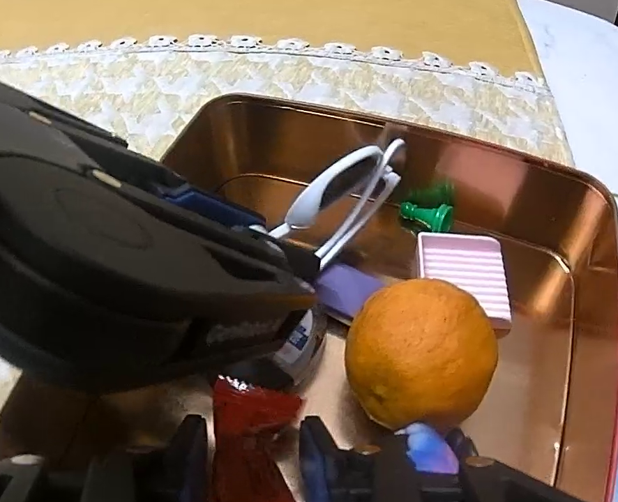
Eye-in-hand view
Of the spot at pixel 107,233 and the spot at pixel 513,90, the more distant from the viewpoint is the spot at pixel 513,90.
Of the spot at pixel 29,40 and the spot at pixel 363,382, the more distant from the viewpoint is the spot at pixel 29,40.
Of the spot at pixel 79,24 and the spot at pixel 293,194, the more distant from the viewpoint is the spot at pixel 79,24.
